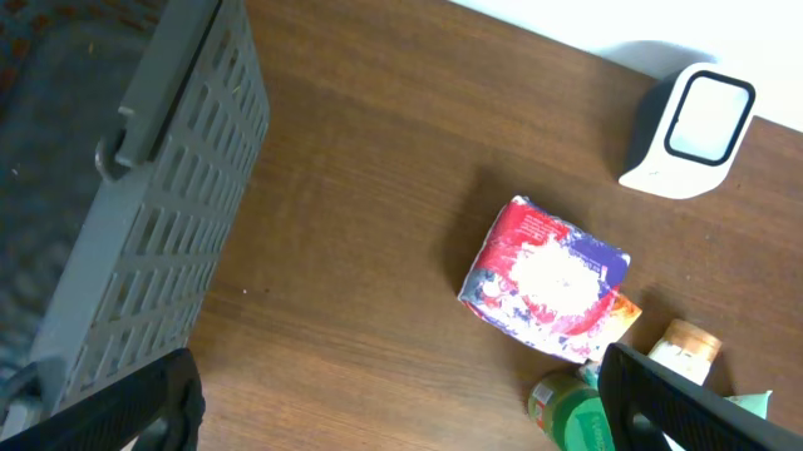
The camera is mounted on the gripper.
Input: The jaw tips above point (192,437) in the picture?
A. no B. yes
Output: B
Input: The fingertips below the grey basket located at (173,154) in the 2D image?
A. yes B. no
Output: A
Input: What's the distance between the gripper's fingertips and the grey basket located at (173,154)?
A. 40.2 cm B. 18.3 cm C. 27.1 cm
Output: B
